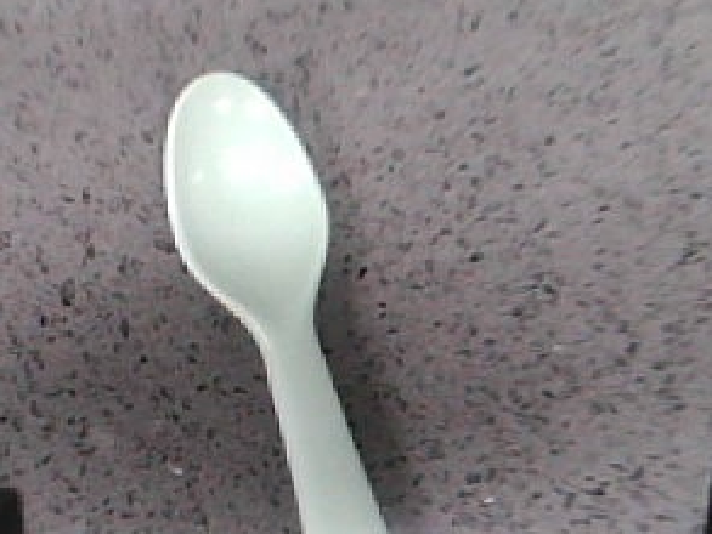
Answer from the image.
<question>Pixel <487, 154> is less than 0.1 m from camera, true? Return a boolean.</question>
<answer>False</answer>
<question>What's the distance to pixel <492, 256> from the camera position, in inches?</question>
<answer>The depth is 11 in.</answer>
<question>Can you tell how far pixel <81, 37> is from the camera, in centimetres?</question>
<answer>Pixel <81, 37> sits about 27 cm away.</answer>
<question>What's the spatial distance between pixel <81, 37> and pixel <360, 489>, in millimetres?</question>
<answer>Somewhere around 118 mm.</answer>
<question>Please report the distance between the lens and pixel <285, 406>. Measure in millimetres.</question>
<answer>About 254 mm.</answer>
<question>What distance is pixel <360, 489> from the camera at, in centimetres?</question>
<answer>It's 25 cm away.</answer>
